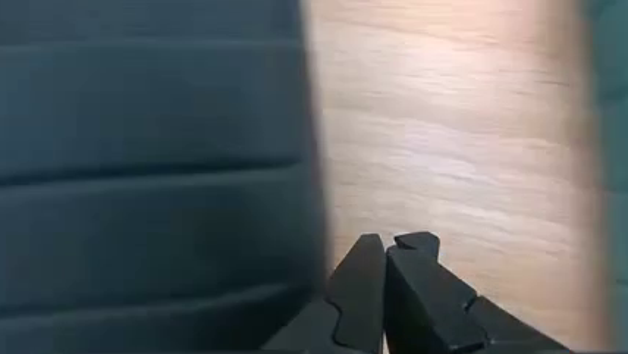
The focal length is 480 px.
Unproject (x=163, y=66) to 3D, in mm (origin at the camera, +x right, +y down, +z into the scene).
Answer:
(-45, -33, 145)

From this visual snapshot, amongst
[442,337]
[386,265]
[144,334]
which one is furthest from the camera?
[144,334]

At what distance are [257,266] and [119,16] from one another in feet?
0.288

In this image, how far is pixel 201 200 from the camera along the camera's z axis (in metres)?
0.140

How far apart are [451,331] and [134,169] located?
0.348ft

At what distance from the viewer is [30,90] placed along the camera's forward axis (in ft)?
0.465

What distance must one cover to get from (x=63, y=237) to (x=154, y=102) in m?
0.046

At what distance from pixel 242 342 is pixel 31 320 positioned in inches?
2.36

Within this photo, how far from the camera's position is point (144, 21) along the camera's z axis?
5.86 inches

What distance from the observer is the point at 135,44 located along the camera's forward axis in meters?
0.147

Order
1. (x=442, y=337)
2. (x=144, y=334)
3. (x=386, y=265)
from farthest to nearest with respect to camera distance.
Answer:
(x=144, y=334) > (x=386, y=265) > (x=442, y=337)

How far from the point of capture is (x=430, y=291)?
7.5 centimetres

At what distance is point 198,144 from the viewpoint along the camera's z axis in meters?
0.140

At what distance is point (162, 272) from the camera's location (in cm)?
13.9

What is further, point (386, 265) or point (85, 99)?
point (85, 99)

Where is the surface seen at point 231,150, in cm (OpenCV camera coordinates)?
(-2.4, -0.8, 14.0)

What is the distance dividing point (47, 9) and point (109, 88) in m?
0.034

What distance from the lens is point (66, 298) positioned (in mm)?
138

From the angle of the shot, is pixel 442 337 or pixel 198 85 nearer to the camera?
pixel 442 337

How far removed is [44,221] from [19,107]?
3.4cm

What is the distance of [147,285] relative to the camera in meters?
0.139

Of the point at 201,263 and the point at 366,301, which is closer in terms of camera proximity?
the point at 366,301

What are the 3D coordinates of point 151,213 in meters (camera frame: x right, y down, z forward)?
(-0.046, 0.011, 0.140)
